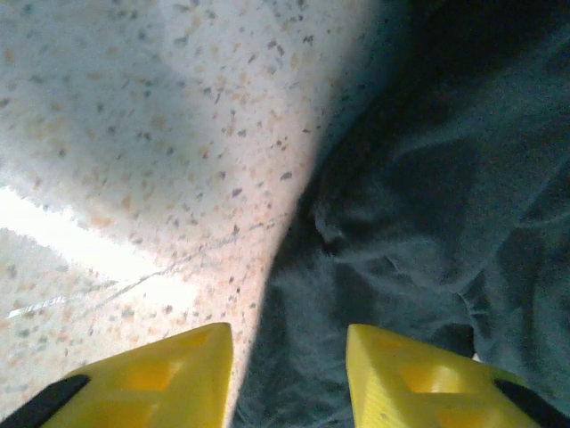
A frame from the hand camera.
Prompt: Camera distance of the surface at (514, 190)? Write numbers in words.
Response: Eleven centimetres.

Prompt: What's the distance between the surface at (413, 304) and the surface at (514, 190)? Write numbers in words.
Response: Ten centimetres.

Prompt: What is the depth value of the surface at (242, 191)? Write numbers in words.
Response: Twelve centimetres.

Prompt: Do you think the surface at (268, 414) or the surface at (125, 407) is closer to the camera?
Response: The surface at (125, 407).

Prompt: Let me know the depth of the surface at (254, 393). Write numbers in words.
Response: Eighteen centimetres.

